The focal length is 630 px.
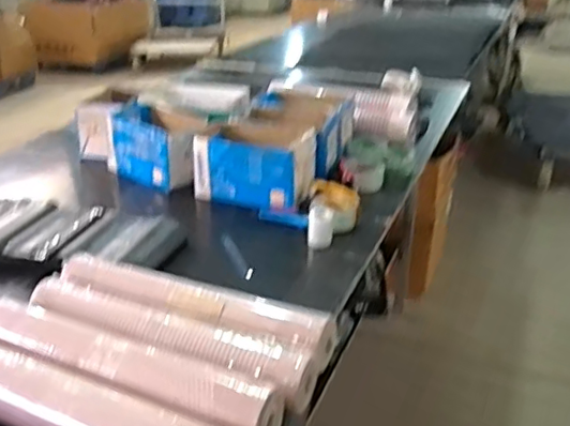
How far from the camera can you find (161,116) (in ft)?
6.433

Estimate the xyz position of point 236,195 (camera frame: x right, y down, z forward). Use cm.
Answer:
(-12.9, -4.7, 165.8)

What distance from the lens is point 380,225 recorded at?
146.6cm

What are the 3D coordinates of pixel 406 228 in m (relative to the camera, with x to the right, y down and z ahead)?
(0.510, 0.066, 2.687)

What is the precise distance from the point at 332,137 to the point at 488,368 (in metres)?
1.312

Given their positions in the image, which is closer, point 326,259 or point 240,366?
point 240,366

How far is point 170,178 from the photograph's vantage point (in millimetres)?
1700

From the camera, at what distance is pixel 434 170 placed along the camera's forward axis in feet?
9.194

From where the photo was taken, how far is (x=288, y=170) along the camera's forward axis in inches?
61.92

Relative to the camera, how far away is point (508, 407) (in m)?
2.398

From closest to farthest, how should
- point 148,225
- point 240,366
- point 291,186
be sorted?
point 240,366 < point 148,225 < point 291,186

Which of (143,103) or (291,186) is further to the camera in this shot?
(143,103)

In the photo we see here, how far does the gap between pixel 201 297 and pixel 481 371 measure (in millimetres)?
1821

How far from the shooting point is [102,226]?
1.422 metres

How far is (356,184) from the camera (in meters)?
1.663

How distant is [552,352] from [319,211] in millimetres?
1597

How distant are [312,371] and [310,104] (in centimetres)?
115.3

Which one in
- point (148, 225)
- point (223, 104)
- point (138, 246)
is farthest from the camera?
point (223, 104)

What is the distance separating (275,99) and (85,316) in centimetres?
109.8

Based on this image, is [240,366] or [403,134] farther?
[403,134]

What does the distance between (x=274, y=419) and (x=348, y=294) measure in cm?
44.0

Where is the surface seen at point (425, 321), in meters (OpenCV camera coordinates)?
(0.620, 0.480, 2.808)

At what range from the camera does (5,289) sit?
1.331 meters
